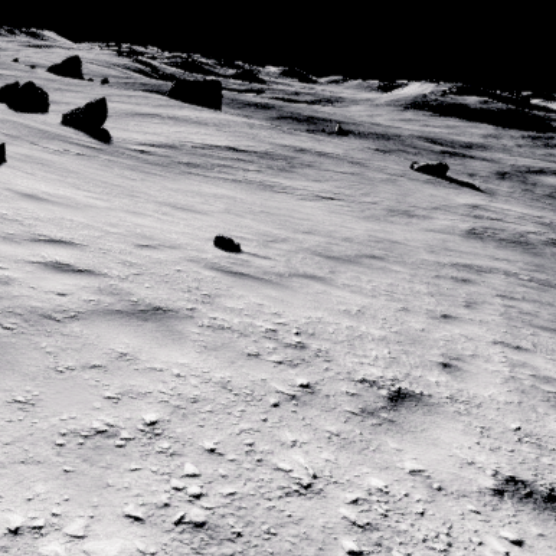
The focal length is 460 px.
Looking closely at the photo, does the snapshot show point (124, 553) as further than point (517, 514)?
No

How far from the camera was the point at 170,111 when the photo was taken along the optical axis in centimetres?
5979

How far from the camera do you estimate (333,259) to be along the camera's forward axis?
390 inches

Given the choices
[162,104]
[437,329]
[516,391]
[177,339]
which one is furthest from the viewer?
[162,104]

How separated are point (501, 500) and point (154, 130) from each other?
36763 mm

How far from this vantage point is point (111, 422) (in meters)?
2.26

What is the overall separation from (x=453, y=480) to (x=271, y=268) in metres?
4.94

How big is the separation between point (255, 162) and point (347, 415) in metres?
26.3

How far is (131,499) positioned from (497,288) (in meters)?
11.1

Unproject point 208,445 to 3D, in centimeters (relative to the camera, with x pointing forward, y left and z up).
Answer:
(235, 36, -85)

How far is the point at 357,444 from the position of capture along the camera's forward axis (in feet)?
9.34

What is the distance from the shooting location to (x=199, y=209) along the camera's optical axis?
12161 mm

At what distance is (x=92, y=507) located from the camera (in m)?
1.71

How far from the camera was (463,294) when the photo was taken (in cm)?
971

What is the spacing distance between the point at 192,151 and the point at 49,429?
88.2 feet

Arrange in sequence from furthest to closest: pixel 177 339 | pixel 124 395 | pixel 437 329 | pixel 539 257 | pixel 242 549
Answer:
1. pixel 539 257
2. pixel 437 329
3. pixel 177 339
4. pixel 124 395
5. pixel 242 549

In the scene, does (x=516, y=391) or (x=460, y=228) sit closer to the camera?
(x=516, y=391)

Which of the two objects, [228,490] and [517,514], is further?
[517,514]

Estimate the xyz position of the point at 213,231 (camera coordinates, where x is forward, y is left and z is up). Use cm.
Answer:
(980, 140, 102)

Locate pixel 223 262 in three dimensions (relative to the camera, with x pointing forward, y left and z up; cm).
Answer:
(679, 82, 24)

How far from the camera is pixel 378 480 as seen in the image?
2549mm

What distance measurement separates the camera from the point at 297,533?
6.44 feet

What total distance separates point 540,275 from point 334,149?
3416 centimetres
